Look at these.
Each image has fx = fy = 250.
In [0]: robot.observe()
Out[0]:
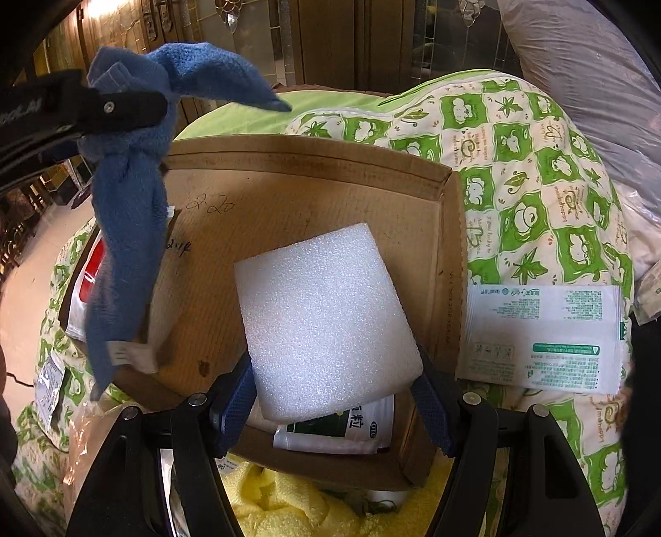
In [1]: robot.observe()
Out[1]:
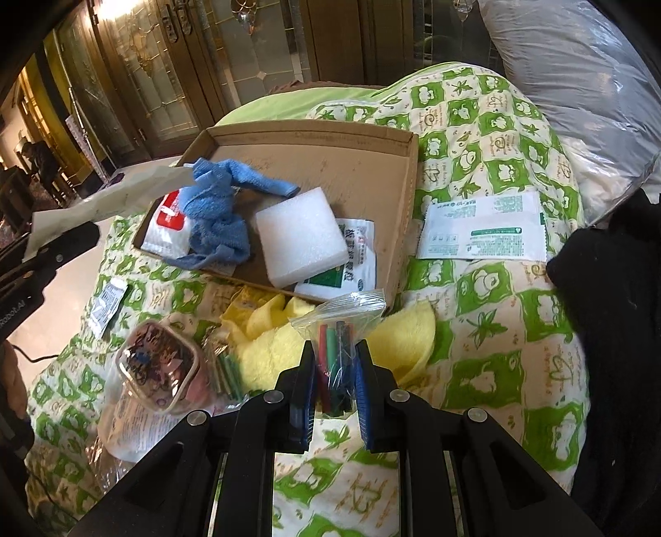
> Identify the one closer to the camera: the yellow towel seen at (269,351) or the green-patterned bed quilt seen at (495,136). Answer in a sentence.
That's the yellow towel.
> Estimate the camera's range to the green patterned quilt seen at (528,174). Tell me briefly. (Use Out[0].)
0.152 m from the camera.
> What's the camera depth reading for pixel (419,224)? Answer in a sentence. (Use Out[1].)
The camera is 0.255 m from pixel (419,224).
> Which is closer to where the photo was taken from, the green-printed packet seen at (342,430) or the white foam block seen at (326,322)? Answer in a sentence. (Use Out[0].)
It's the white foam block.
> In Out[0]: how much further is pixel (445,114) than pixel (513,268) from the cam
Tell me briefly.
Just about 0.025 m.
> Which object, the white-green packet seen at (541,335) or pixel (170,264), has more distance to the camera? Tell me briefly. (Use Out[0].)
Probably pixel (170,264).
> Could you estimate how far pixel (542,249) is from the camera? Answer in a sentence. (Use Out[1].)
It's roughly 0.155 m from the lens.
